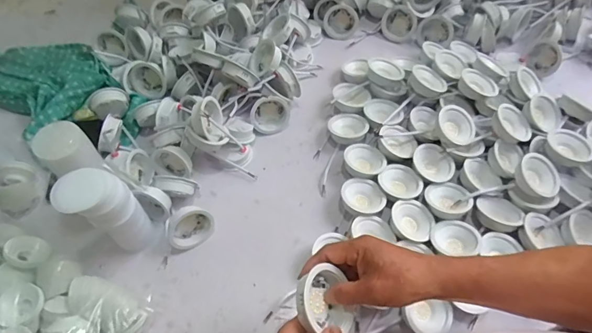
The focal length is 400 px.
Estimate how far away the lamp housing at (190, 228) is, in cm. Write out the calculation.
Edges: (166, 229), (214, 229)
Real size ≈ 7.5 cm
Size in pixels = 214 − 166 = 48 px
Depth = focal length × real size ÷ size in pixels = 400 × 7.5 ÷ 48 = 62.5 cm
